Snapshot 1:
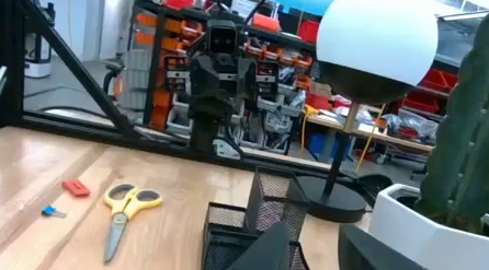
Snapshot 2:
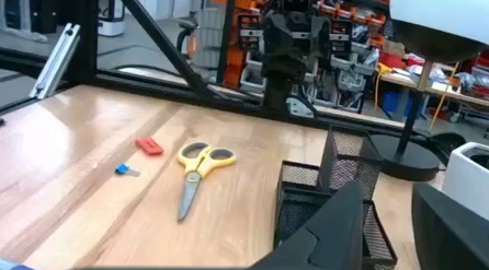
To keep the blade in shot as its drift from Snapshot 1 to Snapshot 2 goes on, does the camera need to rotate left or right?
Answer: right
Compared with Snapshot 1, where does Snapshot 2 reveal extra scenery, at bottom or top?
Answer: bottom
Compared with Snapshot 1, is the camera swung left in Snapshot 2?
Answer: yes
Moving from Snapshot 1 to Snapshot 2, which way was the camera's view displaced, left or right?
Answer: left
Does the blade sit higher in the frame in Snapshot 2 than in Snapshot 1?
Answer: yes
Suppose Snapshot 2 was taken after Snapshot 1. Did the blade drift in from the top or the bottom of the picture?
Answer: the bottom
